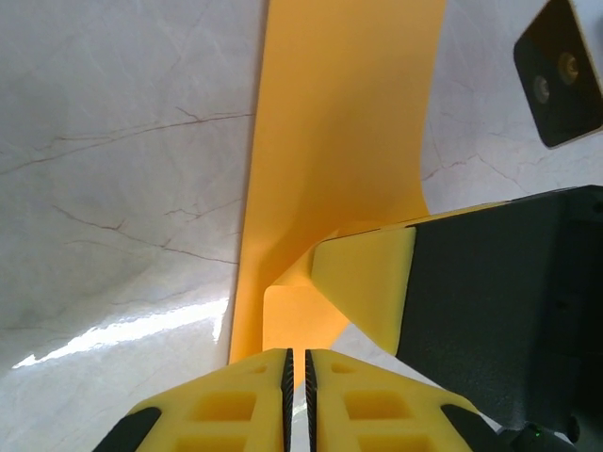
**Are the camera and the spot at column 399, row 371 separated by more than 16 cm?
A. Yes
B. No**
A

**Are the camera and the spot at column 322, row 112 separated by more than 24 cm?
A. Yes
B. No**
B

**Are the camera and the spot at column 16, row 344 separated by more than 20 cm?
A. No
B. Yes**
A

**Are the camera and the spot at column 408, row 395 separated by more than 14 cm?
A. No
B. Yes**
A

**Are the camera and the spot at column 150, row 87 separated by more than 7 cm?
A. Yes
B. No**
A

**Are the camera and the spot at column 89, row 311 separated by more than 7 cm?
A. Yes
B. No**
A

